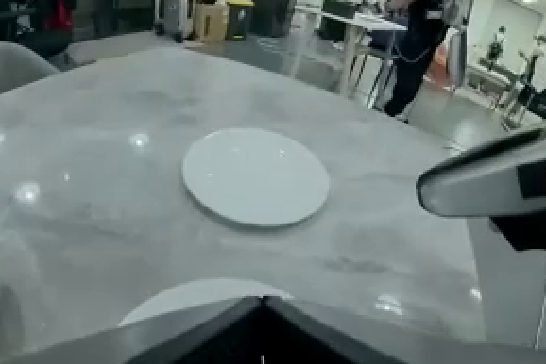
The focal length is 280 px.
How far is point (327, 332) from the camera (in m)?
0.075
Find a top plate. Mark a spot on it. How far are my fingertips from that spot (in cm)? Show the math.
Where the fingertips would meet: pixel (276, 288), depth ~ 11.0 cm
Top plate: pixel (259, 180), depth ~ 29.7 cm
Forward = object depth - fingertip depth = 29.7 - 11.0 = 18.7 cm
Right of the fingertips ~ -0.5 cm
Down from the fingertips ~ -3.1 cm
Total distance = sqrt(forward**2 + right**2 + down**2) = sqrt(18.7**2 + (-0.5)**2 + (-3.1)**2) = 19.0 cm
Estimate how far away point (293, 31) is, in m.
4.279
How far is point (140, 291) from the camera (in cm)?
18.3
